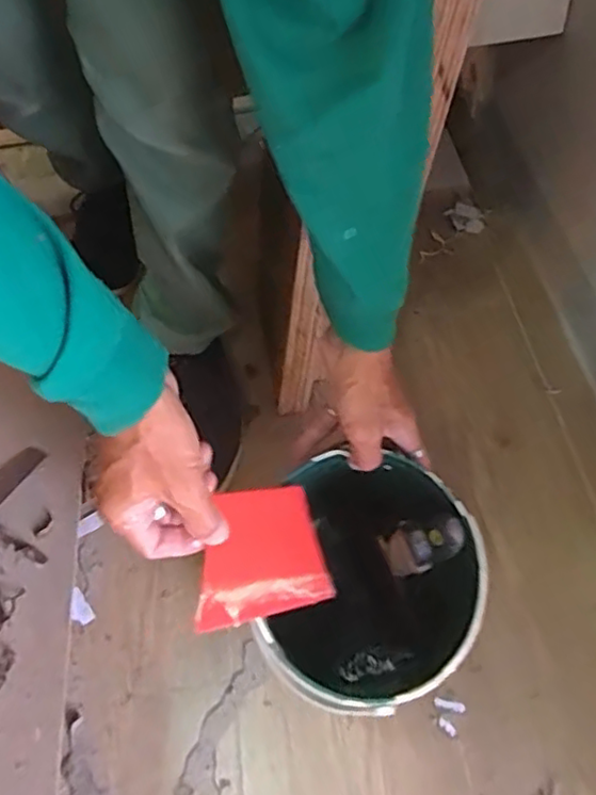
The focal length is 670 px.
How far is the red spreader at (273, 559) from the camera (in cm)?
47.0
